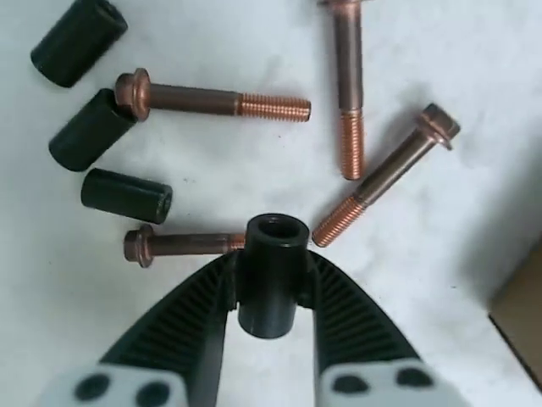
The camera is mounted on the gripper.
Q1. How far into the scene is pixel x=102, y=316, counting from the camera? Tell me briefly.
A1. It's 202 millimeters away.

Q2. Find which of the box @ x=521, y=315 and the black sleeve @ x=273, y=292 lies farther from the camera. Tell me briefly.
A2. That would be the box.

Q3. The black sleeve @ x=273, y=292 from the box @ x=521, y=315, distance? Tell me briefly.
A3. 116 millimeters

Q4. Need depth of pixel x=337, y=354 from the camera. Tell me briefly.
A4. Around 85 millimeters.

